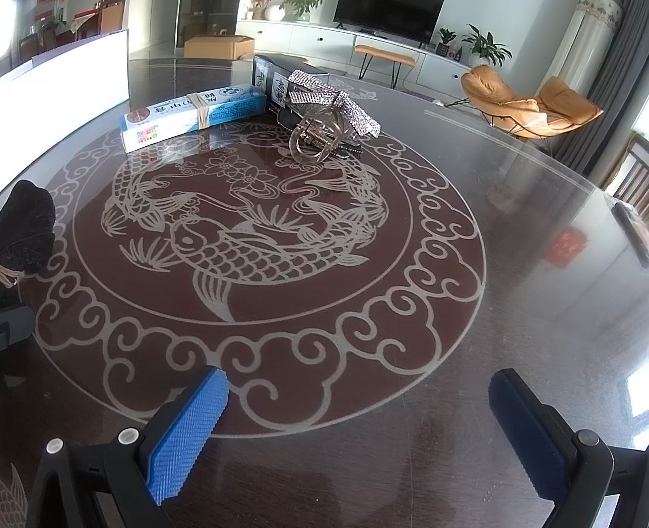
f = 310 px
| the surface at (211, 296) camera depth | 5.3in |
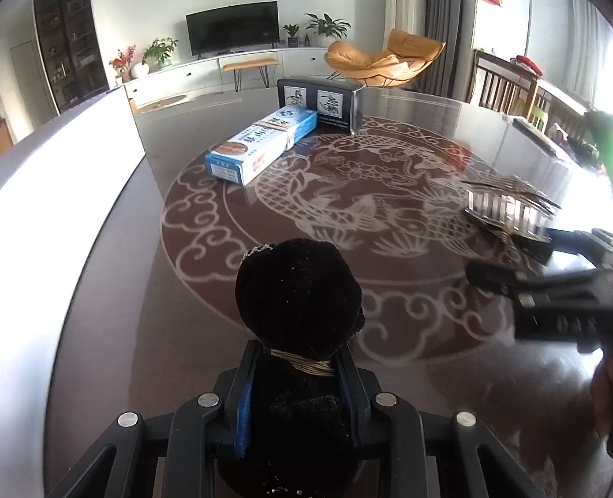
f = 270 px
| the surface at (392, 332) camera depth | 4.9in |
